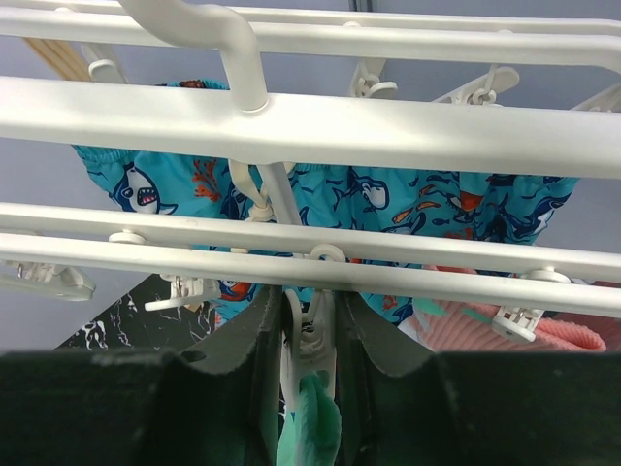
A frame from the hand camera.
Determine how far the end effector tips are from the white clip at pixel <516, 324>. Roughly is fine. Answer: 0.08 m
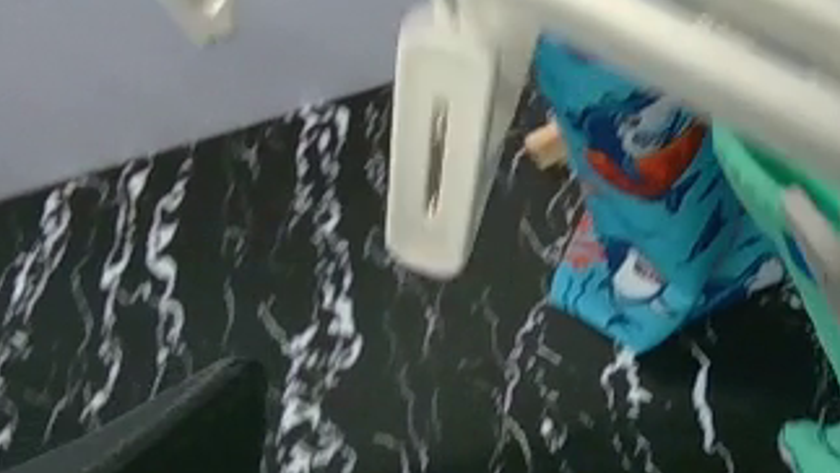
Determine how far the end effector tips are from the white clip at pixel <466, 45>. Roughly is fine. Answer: 0.05 m
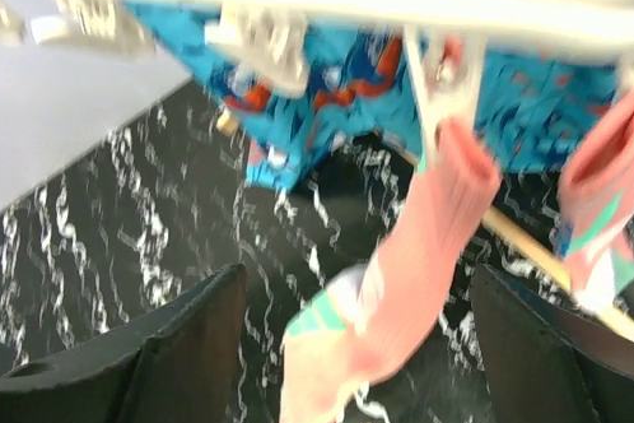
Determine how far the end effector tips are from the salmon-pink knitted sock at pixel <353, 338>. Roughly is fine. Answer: 0.16 m
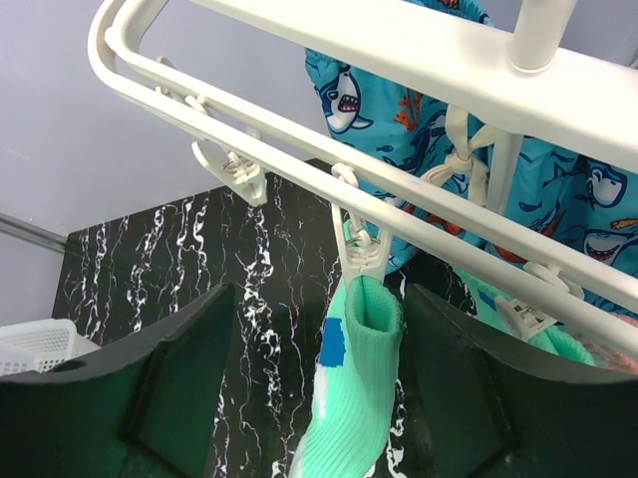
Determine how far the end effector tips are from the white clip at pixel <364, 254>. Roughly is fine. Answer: 0.03 m
